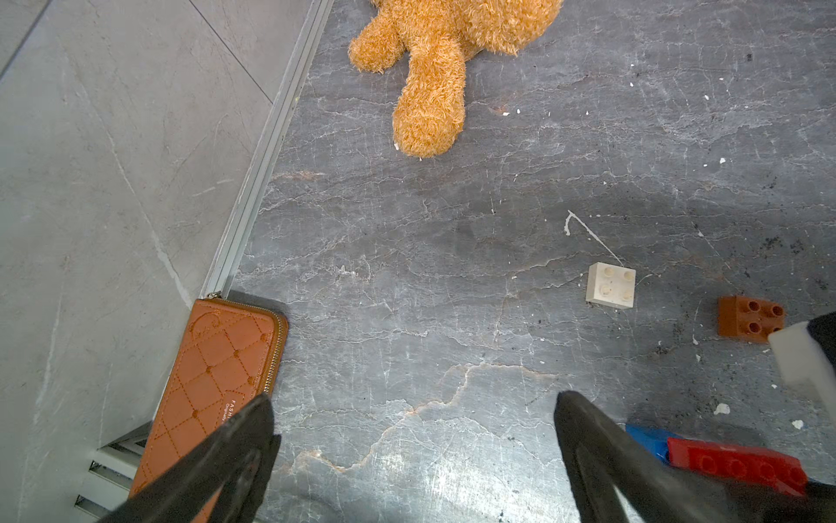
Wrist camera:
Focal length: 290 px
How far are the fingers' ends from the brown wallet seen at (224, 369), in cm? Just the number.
26.3
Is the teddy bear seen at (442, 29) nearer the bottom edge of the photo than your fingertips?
no
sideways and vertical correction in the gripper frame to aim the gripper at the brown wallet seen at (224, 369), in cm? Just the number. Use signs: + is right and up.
(-18.2, -13.1)
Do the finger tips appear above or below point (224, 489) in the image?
above
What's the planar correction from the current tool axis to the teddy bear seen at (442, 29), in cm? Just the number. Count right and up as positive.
(2.6, 14.2)
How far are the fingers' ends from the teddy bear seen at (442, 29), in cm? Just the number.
33.6
